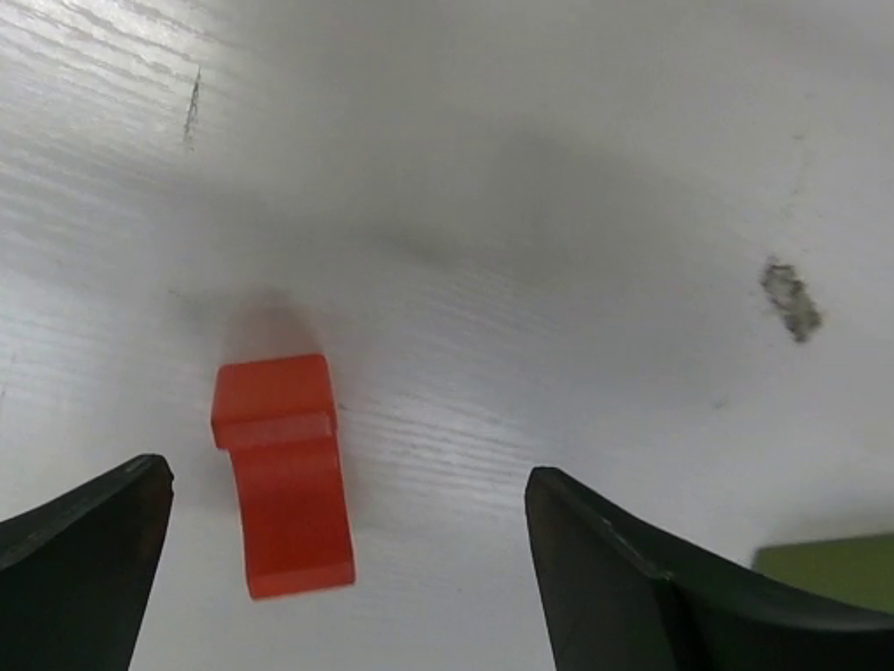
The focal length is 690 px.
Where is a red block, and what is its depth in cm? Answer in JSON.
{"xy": [273, 408], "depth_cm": 16.6}
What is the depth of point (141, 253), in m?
0.171
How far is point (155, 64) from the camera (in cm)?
15.2
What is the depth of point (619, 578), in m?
0.093
